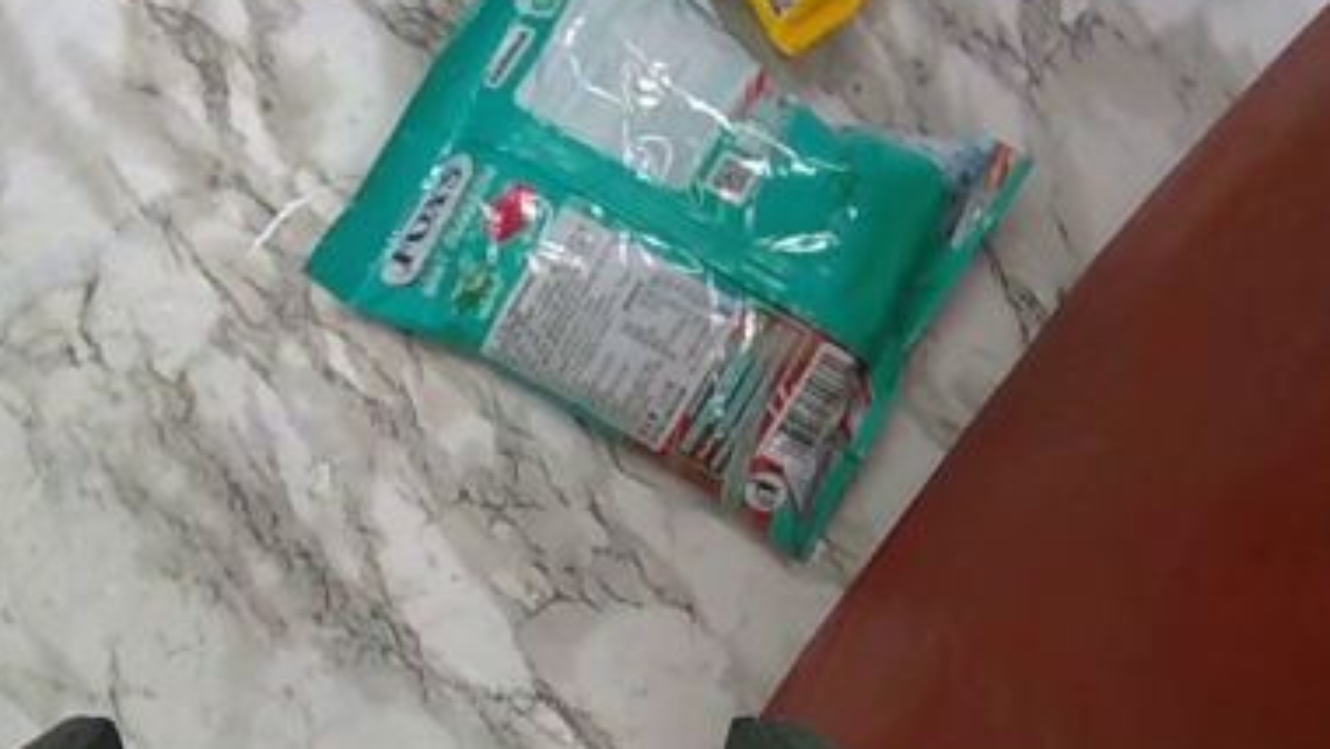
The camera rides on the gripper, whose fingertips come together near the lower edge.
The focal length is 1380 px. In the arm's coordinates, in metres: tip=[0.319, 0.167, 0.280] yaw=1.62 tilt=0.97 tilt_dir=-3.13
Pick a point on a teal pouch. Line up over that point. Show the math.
Teal pouch: at (600, 208)
Going straight down, the gripper lands at: (402, 714)
Offset right in the image ≈ 0.056 m
Offset up in the image ≈ 0.143 m
Image right, in the arm's axes = (cos(yaw), sin(yaw)) = (cos(1.62), sin(1.62)) = (-0.049, 0.999)
Image up, in the arm's axes = (-sin(yaw), cos(yaw)) = (-0.999, -0.049)
Move = offset right × image right + offset up × image up = 0.056 × (-0.049, 0.999) + 0.143 × (-0.999, -0.049) = (-0.146, 0.049) m
Goal = tip + move = (0.319, 0.167) + (-0.146, 0.049) = (0.173, 0.216) m
Length of the move = √((-0.146)² + 0.049²) = 0.154 m
Lined up before the move (within 0.02 m)? 0.154 ≥ 0.02, so no
